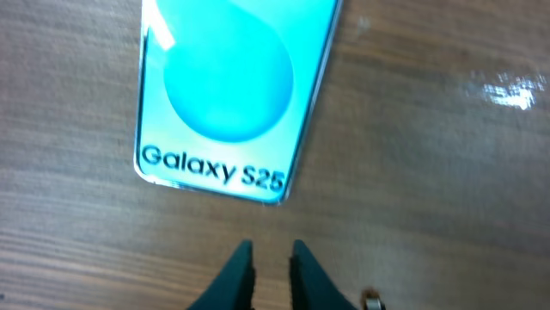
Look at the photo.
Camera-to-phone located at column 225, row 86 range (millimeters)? 111 mm
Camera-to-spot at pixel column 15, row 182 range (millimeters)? 132 mm
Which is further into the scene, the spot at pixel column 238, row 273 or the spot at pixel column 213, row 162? the spot at pixel column 213, row 162
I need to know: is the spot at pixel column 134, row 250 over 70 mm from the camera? yes
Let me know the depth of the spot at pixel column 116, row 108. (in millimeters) 121 mm
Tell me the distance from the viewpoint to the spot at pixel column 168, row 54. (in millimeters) 107 mm
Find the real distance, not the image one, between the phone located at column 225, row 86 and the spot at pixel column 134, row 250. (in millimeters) 103 mm
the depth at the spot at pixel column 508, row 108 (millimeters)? 125 mm
